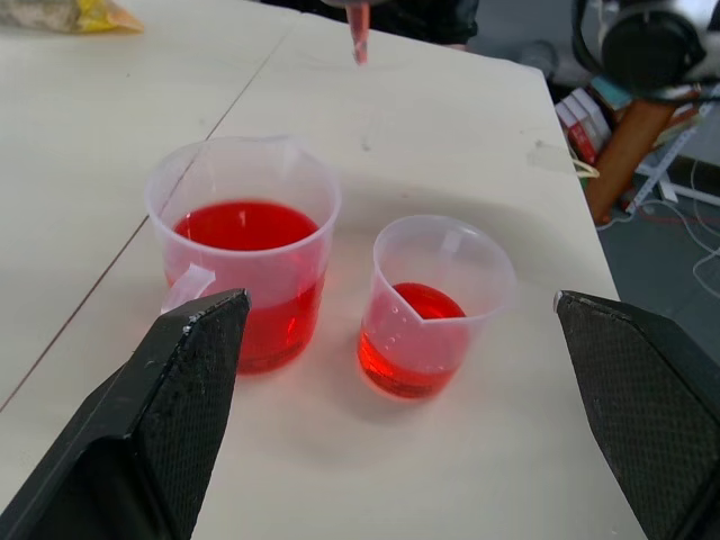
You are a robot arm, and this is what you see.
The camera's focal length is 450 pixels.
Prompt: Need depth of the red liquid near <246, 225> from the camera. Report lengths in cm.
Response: 25.5 centimetres.

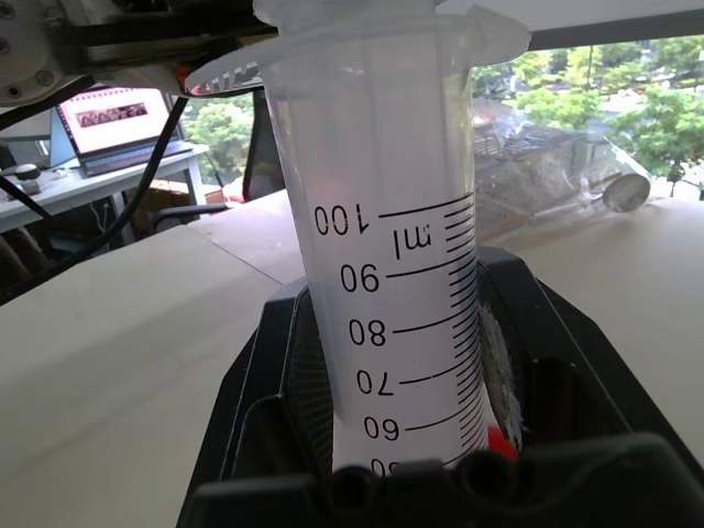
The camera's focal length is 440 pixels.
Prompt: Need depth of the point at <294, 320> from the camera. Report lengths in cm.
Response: 7.6 centimetres.

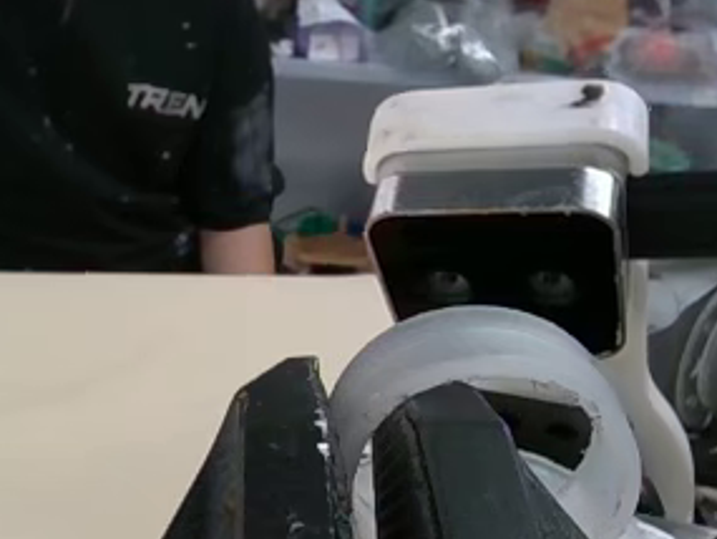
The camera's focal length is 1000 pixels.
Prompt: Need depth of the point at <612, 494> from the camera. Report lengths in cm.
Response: 11.8 centimetres.

